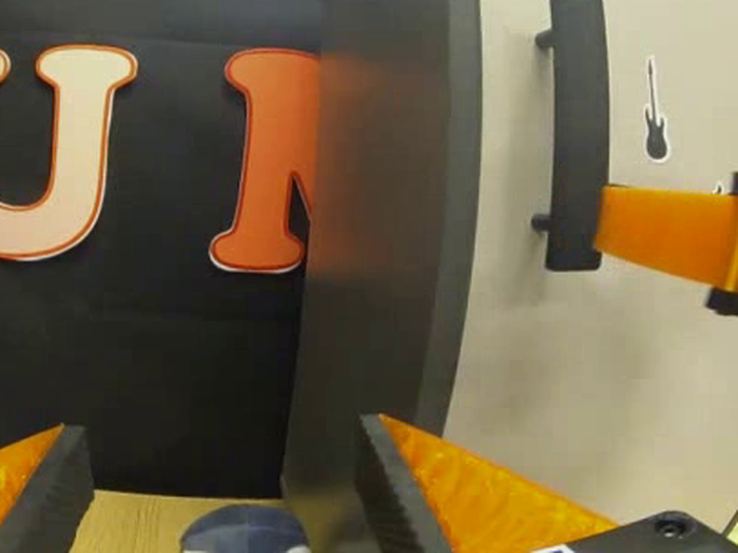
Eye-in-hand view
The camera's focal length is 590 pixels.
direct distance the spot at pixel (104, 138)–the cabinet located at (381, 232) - 16.3 inches
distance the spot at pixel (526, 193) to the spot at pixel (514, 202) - 0.3 inches
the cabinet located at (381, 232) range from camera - 14.1 inches
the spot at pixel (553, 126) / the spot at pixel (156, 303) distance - 20.4 inches
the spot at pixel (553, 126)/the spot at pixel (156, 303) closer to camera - the spot at pixel (553, 126)
